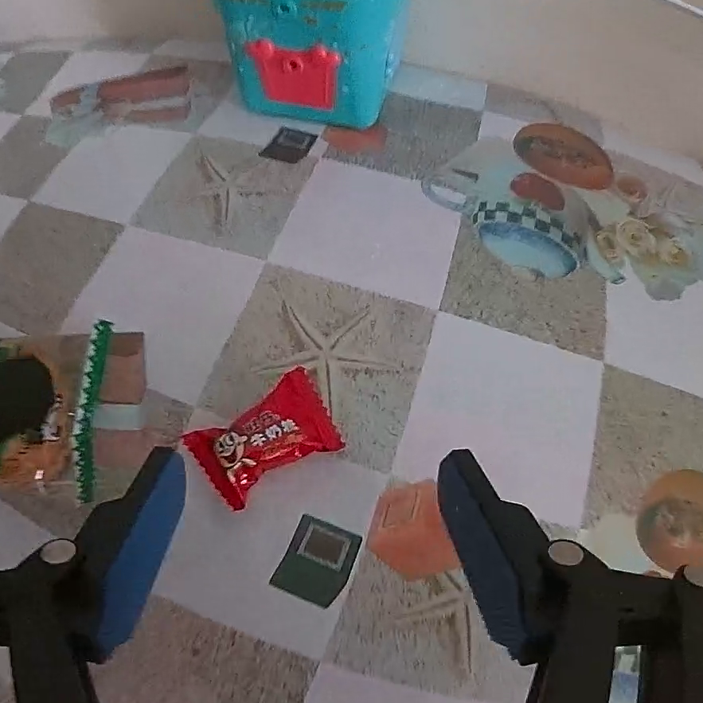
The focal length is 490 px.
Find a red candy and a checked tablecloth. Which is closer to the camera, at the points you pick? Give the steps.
Red candy: pixel (264, 446), depth ≈ 13.6 cm
Checked tablecloth: pixel (523, 322), depth ≈ 16.9 cm
Compare the depths: 13.6 < 16.9
Closer: red candy
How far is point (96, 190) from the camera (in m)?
0.214
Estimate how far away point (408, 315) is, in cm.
17.3
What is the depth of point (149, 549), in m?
0.084
